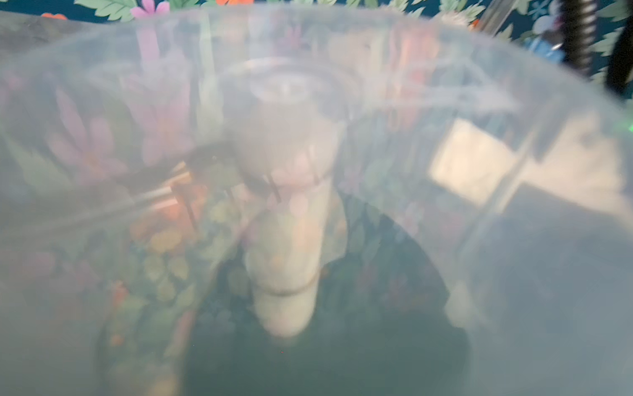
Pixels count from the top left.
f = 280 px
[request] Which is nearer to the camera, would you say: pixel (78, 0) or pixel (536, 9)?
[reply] Between pixel (78, 0) and pixel (536, 9), the one that comes first in depth is pixel (78, 0).
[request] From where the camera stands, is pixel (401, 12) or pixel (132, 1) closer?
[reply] Between pixel (132, 1) and pixel (401, 12), the nearer to the camera turns out to be pixel (132, 1).
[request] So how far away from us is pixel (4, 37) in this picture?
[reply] The depth at pixel (4, 37) is 30.0 cm.
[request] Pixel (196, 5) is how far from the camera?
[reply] Pixel (196, 5) lies at roughly 43.4 cm from the camera.
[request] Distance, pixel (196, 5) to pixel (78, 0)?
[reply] Pixel (78, 0) lies at a distance from pixel (196, 5) of about 15.7 cm.
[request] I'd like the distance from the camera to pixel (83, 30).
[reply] The estimated depth of pixel (83, 30) from the camera is 36.0 cm.
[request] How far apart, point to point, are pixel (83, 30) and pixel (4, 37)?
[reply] Straight-line distance, pixel (83, 30) to pixel (4, 37): 8.5 cm.
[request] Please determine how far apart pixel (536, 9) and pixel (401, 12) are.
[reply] Pixel (536, 9) and pixel (401, 12) are 29.8 cm apart.
